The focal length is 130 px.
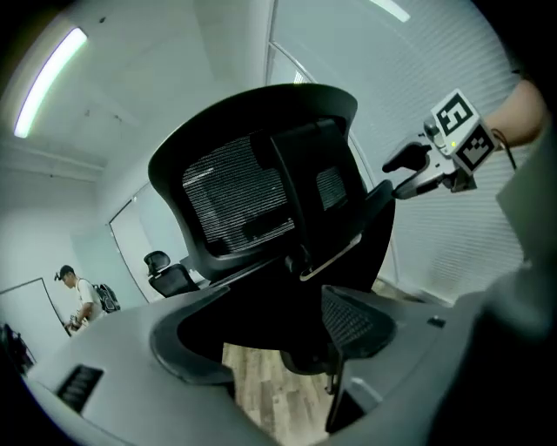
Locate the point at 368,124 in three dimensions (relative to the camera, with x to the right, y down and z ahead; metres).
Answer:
(0.501, -0.553, 0.545)

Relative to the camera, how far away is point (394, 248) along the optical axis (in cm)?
78.1

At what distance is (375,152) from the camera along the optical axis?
609 mm

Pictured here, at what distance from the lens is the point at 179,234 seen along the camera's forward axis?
1744 millimetres

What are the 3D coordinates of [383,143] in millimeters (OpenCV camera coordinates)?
(566, -432, 534)

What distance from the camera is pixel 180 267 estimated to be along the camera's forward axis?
1.027 metres

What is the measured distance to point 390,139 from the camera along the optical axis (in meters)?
0.486

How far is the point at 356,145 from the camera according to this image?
0.706m

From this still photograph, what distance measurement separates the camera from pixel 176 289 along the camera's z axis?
3.296 feet

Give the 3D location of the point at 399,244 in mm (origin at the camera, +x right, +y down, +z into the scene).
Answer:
(850, 150, 724)

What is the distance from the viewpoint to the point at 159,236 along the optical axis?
169.3 centimetres

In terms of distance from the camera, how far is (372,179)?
2.402ft
